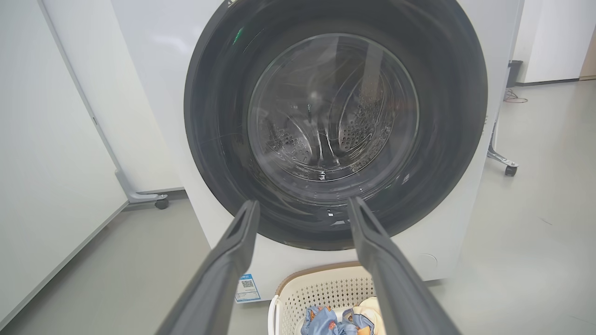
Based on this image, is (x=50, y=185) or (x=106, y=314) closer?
(x=106, y=314)

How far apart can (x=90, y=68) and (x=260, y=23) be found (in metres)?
1.01

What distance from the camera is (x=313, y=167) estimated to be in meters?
0.46

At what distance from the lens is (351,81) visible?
0.38m

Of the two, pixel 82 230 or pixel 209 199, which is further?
pixel 82 230

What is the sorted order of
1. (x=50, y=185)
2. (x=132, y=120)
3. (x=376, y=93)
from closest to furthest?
1. (x=376, y=93)
2. (x=50, y=185)
3. (x=132, y=120)

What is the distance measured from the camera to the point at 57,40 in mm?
825

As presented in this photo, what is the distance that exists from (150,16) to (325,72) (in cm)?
26.0

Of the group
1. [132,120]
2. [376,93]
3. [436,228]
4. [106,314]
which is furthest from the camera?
[132,120]

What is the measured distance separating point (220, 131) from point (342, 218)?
10.62 inches

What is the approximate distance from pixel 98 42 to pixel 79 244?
796mm

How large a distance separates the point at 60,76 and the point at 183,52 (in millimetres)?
938

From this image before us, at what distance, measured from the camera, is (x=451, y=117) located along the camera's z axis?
0.35m

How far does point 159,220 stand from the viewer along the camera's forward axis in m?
1.02

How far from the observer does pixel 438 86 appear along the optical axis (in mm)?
336

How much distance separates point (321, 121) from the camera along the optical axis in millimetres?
421

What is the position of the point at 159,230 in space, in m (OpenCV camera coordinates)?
(-0.578, 0.216, 0.965)

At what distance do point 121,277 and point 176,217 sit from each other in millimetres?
327

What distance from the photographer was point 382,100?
39.0cm

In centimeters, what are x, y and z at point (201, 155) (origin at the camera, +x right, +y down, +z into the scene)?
(-15.2, -3.9, 37.0)

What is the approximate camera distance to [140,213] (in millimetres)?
1105

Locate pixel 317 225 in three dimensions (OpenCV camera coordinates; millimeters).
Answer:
(43, 90, 439)

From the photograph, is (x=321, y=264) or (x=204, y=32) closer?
(x=204, y=32)
